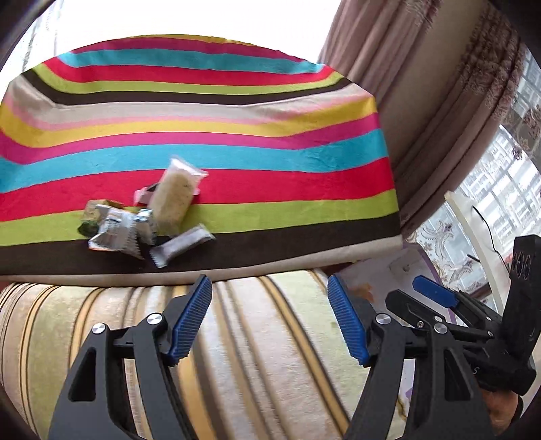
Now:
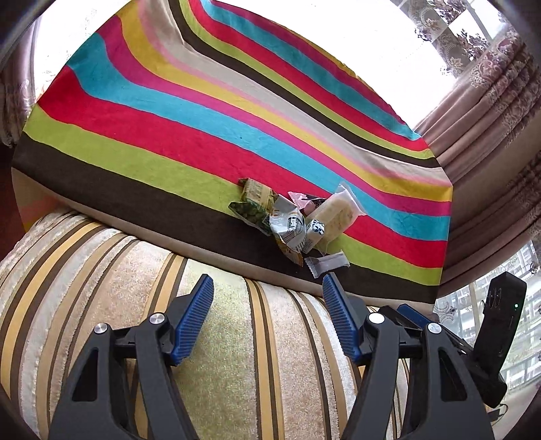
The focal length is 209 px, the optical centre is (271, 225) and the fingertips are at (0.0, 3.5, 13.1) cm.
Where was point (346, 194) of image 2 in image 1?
[175, 165]
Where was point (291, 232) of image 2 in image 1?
[104, 235]
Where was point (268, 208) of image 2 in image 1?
[99, 220]
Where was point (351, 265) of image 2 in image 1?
[218, 236]
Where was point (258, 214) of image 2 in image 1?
[94, 229]
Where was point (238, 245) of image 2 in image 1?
[89, 261]
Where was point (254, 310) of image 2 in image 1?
[80, 313]
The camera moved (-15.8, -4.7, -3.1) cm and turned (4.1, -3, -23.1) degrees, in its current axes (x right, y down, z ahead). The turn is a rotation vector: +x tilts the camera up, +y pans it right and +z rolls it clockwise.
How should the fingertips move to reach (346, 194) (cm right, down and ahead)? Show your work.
In image 1: (175, 165)
Lens distortion: too large to triangulate
Estimated depth ~ 24.4 cm
Right of the camera ~ 9.2 cm
Down from the camera ~ -3.8 cm
Offset = (right, down, depth) - fingertips = (9.2, -3.8, 24.4) - (0.0, 3.5, 13.1) = (9.2, -7.3, 11.3) cm
Is that point where the fingertips would close? no
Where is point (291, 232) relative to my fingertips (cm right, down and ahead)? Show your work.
In image 1: (104, 235)
Lens distortion: too large to triangulate
Estimated depth ~ 18.5 cm
Right of the camera = (x - centre x) * depth / focal length = (291 - 271) * 18.5 / 209 = 1.8 cm
Down from the camera = (y - centre y) * depth / focal length = (232 - 225) * 18.5 / 209 = 0.6 cm
Offset = (right, down, depth) - fingertips = (1.8, 0.6, 18.5) - (0.0, 3.5, 13.1) = (1.8, -2.9, 5.4) cm
Is that point where the fingertips would close? no
